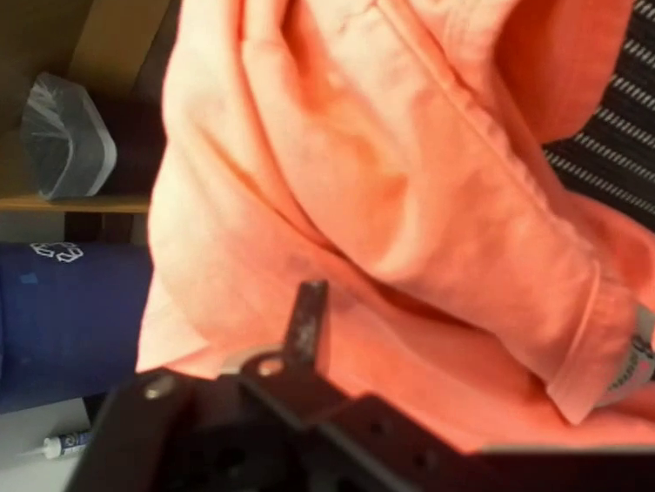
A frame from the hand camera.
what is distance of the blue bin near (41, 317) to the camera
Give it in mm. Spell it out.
one thousand seven hundred twenty-six millimetres

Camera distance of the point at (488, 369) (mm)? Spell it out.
one hundred eighty-five millimetres

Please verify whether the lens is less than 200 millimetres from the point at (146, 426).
yep

